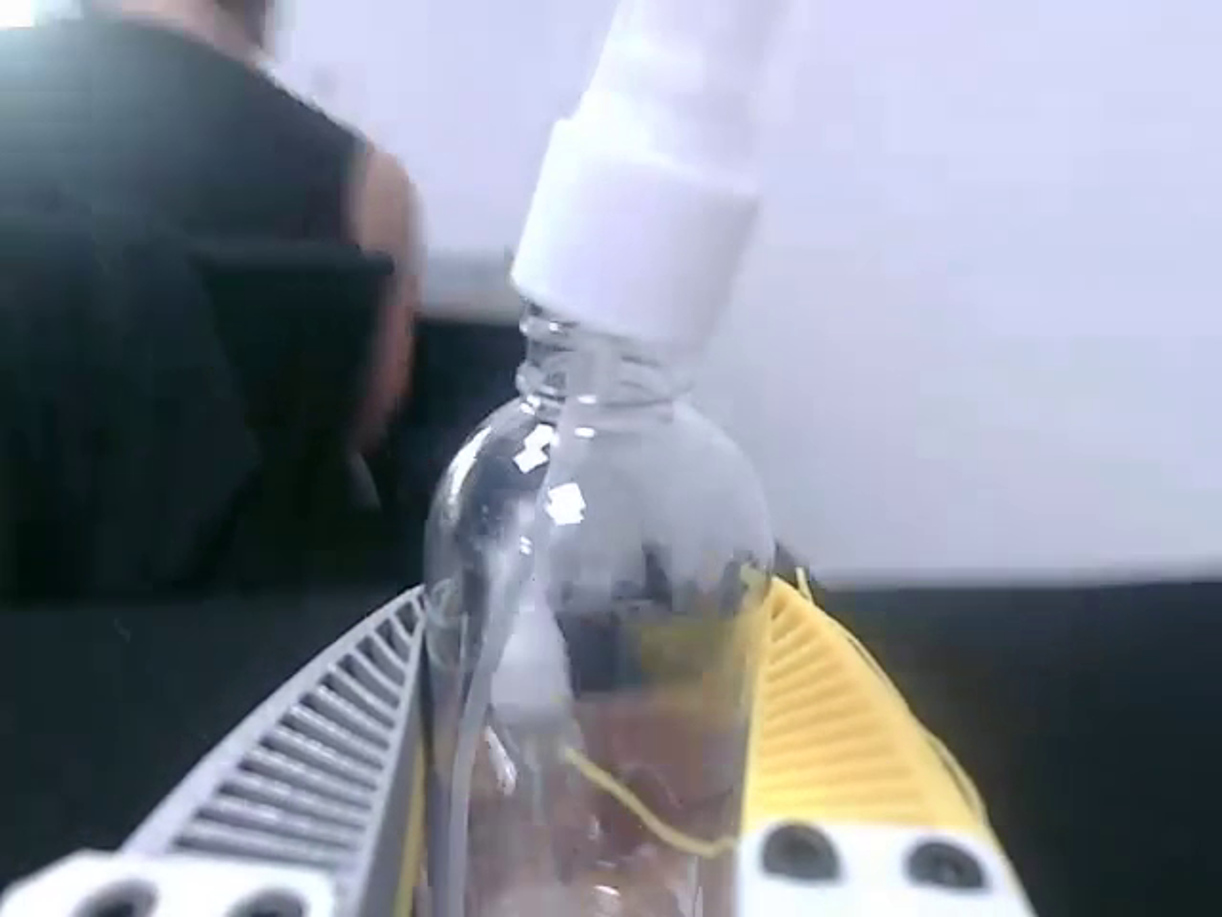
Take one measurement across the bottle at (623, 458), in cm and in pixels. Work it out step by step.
True size: about 3.5 cm
Edges: (456, 456), (744, 460)
Size in the image = sqrt((744 - 456)^2 + (460 - 456)^2) = 288 px
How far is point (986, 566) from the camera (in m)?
0.955
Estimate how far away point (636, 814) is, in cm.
10.0
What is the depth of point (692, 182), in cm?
8.2
